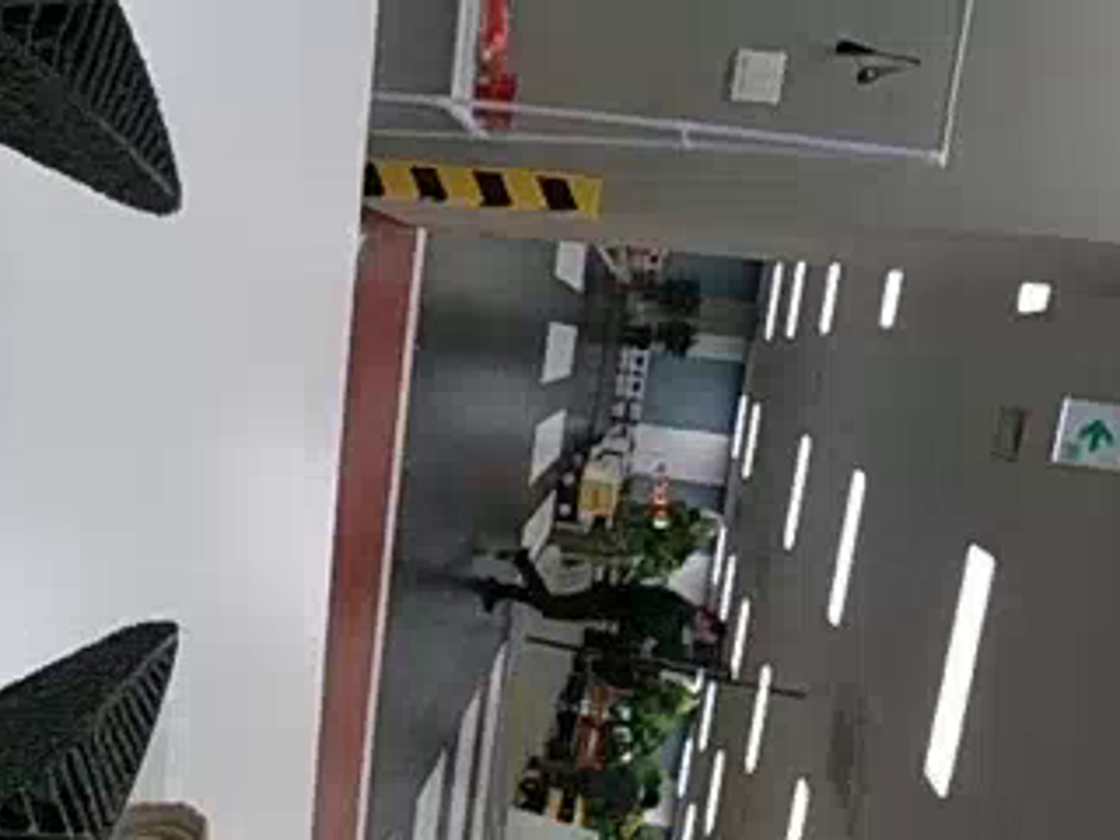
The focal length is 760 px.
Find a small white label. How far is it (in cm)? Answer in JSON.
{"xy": [1090, 439], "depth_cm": 264.6}
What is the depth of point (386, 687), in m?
3.457
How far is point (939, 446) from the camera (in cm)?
462.1
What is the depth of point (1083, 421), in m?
2.654
